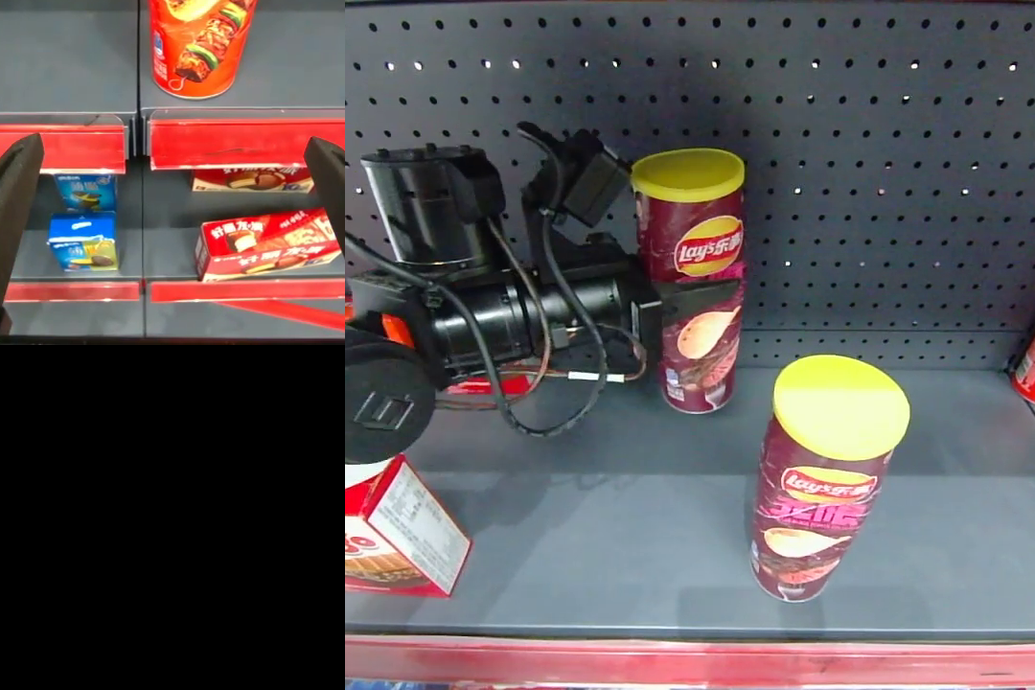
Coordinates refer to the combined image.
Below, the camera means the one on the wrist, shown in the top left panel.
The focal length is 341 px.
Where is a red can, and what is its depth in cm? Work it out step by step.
Pixel: (201, 26)
Endpoints: (151, 34), (247, 34)
Apparent size = 247 - 151 = 96 px
Physical size: about 6.5 cm
Distance = focal length * physical size / apparent size = 341 * 6.5 / 96 = 23.1 cm
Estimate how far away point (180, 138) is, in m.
0.251
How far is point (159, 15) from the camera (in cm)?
21.5
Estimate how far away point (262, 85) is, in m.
0.266
